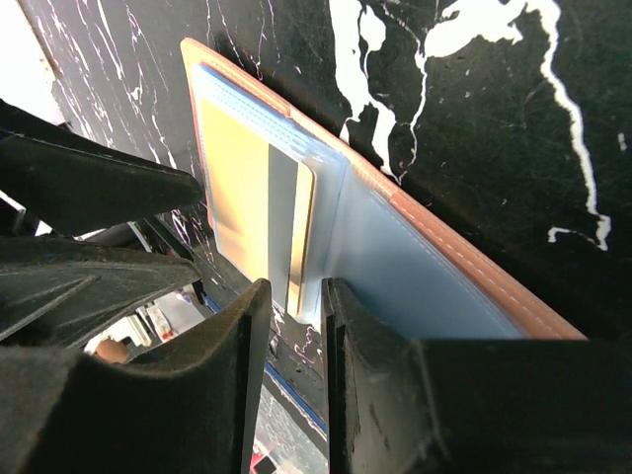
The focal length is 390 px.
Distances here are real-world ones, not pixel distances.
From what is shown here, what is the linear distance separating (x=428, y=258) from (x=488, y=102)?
41mm

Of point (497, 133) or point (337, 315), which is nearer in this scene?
point (497, 133)

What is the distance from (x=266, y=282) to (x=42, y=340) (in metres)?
0.10

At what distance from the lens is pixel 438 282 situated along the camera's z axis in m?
0.10

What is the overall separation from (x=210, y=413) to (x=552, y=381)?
4.9 cm

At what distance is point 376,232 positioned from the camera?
11.1 centimetres

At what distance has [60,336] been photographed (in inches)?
6.11

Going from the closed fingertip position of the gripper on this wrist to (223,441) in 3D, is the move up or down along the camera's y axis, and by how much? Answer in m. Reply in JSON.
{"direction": "down", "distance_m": 0.020}

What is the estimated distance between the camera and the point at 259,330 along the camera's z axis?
0.379 ft

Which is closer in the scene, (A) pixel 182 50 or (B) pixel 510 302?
(B) pixel 510 302

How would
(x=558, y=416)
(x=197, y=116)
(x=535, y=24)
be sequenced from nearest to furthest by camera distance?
1. (x=558, y=416)
2. (x=535, y=24)
3. (x=197, y=116)

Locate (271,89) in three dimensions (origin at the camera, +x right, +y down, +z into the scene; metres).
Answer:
(-0.015, -0.048, 0.124)

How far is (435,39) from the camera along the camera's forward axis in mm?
75

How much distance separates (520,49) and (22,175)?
0.585ft

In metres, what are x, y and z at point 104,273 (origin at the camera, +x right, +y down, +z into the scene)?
(-0.077, 0.012, 0.139)

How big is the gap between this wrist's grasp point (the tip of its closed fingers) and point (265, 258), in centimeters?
2.2

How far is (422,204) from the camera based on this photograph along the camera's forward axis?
0.10 meters

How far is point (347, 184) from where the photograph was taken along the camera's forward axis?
0.11m

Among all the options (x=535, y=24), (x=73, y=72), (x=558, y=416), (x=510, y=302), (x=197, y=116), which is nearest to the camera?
(x=558, y=416)

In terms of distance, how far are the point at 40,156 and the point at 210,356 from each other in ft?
0.43

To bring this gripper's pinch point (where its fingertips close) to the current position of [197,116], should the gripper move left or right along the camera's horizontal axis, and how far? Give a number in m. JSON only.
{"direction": "left", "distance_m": 0.037}

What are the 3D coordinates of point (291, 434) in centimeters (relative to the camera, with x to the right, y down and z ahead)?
(-2.4, 19.0, 37.9)

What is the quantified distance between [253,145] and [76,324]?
0.10 meters

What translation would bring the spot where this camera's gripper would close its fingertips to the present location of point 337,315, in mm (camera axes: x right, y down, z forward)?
(13, 3, -47)

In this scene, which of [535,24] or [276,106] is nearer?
[535,24]

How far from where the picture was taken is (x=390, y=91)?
0.09m

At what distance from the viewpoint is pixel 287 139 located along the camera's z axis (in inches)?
4.50
